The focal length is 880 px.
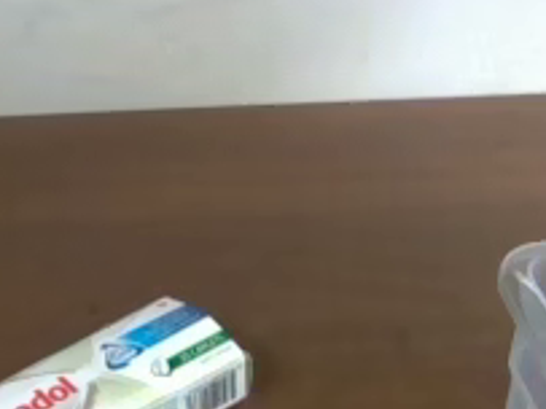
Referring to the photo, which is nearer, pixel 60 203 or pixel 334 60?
pixel 60 203

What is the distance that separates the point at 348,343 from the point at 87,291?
129 mm

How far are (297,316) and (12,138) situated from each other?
0.881ft

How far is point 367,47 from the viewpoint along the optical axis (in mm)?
632

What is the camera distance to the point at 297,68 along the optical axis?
0.632 metres

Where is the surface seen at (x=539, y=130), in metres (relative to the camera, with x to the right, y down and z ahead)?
(0.167, -0.045, 0.612)

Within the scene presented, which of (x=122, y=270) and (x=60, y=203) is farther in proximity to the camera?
(x=60, y=203)

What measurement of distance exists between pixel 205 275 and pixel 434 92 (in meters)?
0.278

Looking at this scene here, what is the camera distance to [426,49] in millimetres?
639

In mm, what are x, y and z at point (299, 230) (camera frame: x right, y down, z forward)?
(13, 15, 486)

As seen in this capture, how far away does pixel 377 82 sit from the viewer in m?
0.645

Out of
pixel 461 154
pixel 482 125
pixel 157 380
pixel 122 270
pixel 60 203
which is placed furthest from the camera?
pixel 482 125

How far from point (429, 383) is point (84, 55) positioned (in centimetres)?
34.7

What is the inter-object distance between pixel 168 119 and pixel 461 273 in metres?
0.247

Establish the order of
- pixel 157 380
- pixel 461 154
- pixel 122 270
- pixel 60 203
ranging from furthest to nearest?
pixel 461 154 > pixel 60 203 > pixel 122 270 > pixel 157 380

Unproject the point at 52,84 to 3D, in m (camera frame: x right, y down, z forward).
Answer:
(-0.156, -0.084, 0.609)

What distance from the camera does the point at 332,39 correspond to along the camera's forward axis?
2.051 feet

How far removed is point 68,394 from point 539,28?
0.454 metres

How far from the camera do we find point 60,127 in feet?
1.959

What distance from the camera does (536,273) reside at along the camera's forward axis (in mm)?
282

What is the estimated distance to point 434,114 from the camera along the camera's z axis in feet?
2.072

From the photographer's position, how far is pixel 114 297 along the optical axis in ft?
1.388
